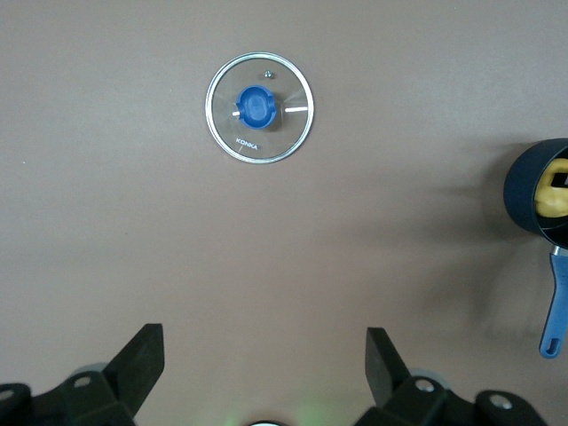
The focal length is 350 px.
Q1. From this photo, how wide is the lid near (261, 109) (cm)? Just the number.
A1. 17.0

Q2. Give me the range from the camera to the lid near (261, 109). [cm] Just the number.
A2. 50.5

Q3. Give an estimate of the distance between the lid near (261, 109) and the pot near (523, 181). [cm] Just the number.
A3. 40.8

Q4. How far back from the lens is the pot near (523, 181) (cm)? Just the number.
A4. 51.5

